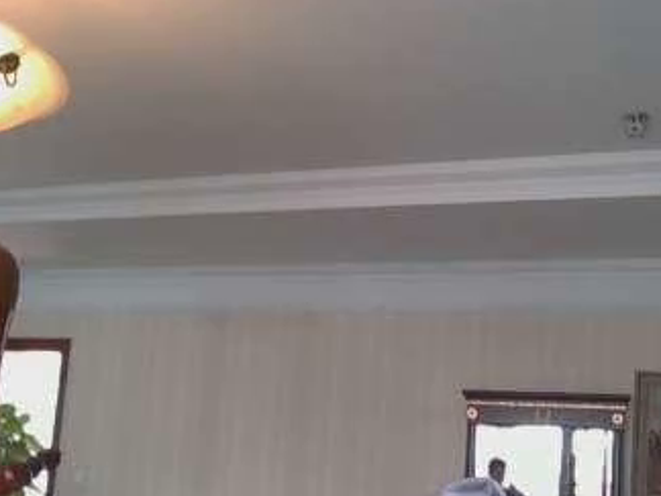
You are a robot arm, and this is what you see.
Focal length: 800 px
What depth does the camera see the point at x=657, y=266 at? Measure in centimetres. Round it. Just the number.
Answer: 354
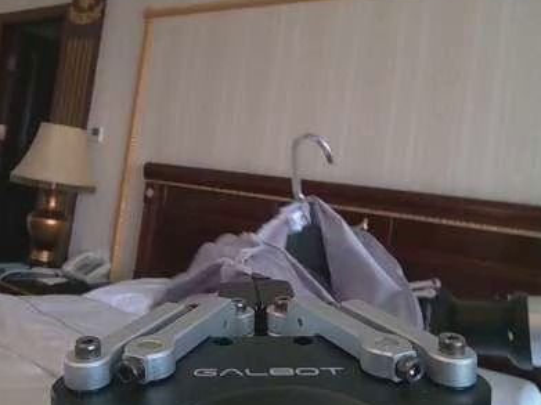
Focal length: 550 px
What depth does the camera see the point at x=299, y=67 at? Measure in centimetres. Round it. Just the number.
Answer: 230
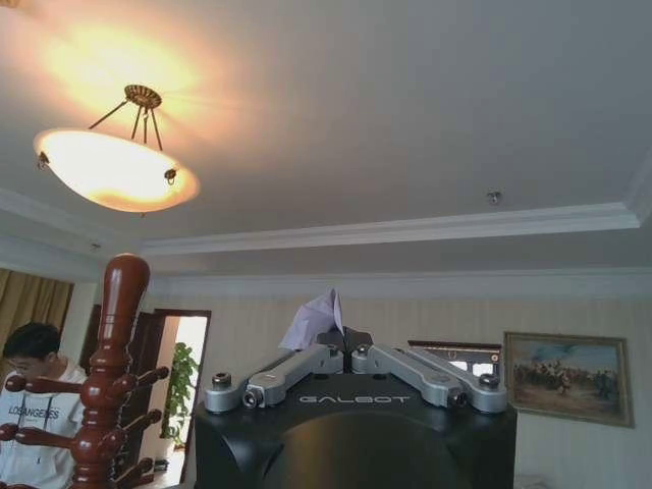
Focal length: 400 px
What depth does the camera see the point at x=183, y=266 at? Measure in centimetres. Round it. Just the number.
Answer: 434
